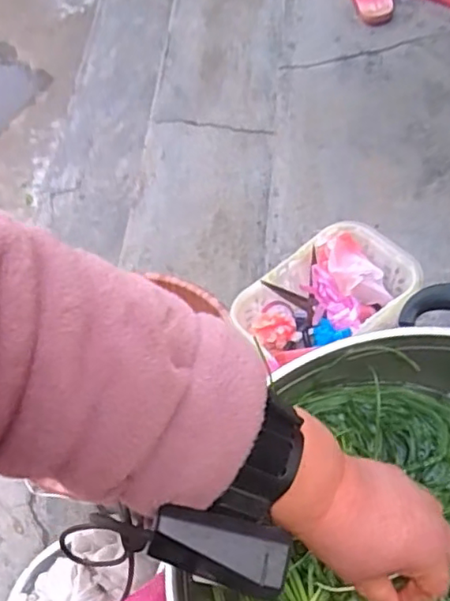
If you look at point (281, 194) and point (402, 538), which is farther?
point (281, 194)

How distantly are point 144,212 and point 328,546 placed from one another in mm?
1081

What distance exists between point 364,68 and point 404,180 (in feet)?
1.01

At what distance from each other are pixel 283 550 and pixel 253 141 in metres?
1.21

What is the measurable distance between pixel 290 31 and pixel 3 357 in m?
1.25

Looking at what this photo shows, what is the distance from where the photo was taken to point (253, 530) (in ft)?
0.94

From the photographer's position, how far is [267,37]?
1.58 meters

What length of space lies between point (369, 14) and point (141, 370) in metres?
1.25

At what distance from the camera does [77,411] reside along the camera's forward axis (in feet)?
0.83

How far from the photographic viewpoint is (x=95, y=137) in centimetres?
179.7

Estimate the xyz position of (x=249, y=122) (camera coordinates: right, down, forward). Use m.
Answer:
(0.056, -0.381, 1.445)

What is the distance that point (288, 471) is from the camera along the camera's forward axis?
0.30 metres

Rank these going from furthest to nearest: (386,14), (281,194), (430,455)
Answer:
(386,14), (281,194), (430,455)

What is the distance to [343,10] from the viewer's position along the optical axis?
1347 millimetres

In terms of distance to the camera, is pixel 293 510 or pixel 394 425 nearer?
pixel 293 510

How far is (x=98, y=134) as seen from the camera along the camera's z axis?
1806 millimetres

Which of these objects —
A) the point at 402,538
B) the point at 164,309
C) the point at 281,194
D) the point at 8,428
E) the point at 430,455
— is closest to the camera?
the point at 8,428

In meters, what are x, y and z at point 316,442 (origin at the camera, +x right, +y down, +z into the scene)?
(0.049, 0.077, 0.314)

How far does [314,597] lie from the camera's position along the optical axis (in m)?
0.41

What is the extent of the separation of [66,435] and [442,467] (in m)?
0.33

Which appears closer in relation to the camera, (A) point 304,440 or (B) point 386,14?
(A) point 304,440

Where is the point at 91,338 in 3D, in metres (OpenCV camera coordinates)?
(-0.055, 0.018, 0.257)

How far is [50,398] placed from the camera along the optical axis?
250 millimetres
